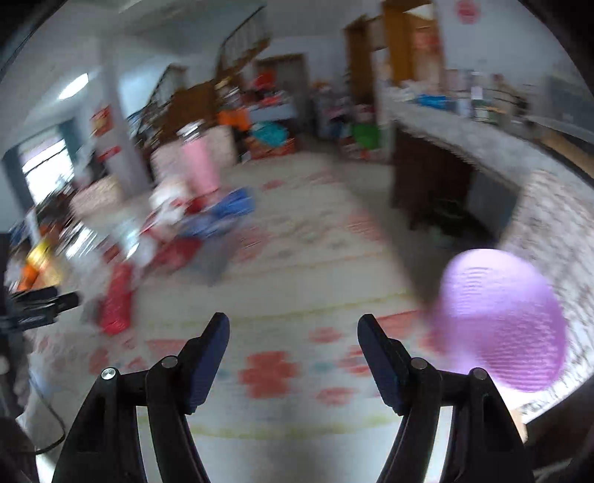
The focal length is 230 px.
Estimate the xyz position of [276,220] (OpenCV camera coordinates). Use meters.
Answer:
(-0.028, -0.062, 0.384)

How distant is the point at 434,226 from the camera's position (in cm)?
126.0

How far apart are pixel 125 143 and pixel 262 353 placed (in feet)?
10.55

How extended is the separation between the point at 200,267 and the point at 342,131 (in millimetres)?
3843

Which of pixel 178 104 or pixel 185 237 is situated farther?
pixel 178 104

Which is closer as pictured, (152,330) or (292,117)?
(152,330)

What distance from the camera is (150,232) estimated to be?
333 millimetres

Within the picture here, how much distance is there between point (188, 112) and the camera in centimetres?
309.2

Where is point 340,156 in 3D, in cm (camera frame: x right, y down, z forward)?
(65.9, -137.8, 288.6)

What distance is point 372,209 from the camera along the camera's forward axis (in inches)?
69.25

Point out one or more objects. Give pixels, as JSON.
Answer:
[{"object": "purple mesh basket", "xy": [501, 323]}]

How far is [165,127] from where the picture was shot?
3130 millimetres

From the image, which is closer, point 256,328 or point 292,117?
point 256,328

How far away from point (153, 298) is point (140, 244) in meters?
0.09

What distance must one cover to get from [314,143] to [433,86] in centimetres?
263.1

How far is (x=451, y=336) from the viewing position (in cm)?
16.0

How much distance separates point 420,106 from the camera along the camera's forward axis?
92.7 centimetres

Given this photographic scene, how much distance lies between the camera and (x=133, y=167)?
2.28m
